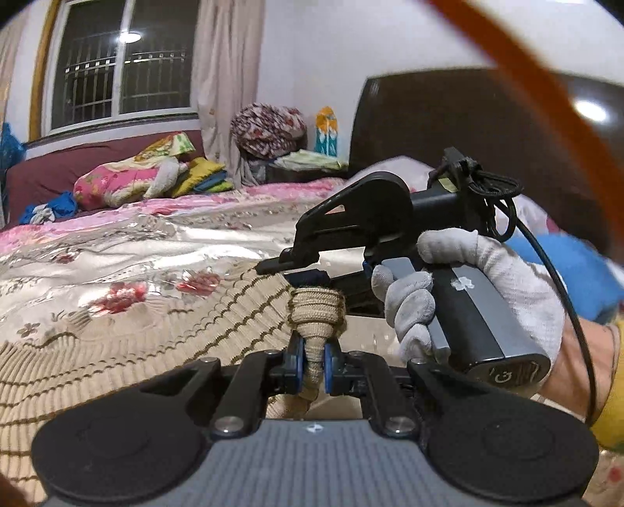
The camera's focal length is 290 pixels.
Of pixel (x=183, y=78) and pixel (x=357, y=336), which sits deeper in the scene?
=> pixel (x=183, y=78)
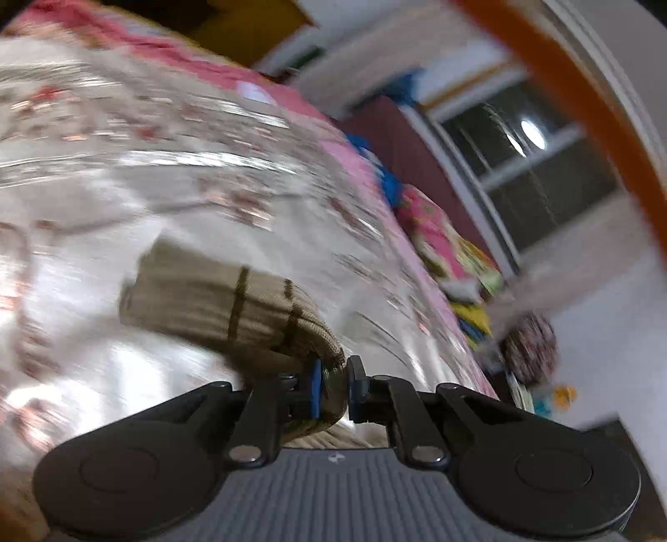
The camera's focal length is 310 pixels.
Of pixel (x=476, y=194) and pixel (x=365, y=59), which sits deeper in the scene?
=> pixel (x=476, y=194)
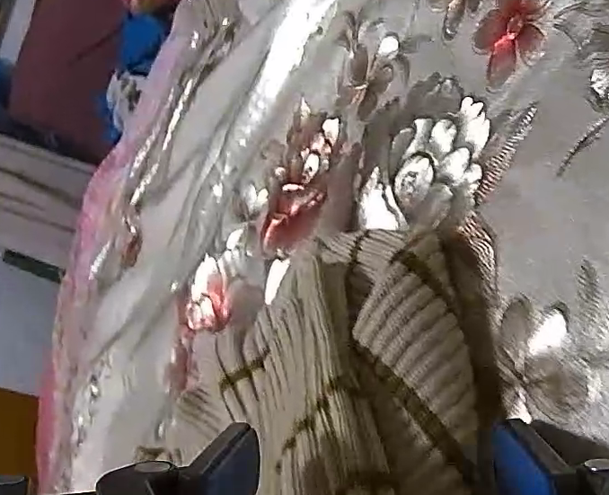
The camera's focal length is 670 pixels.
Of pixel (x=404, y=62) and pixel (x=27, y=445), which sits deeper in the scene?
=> pixel (x=27, y=445)
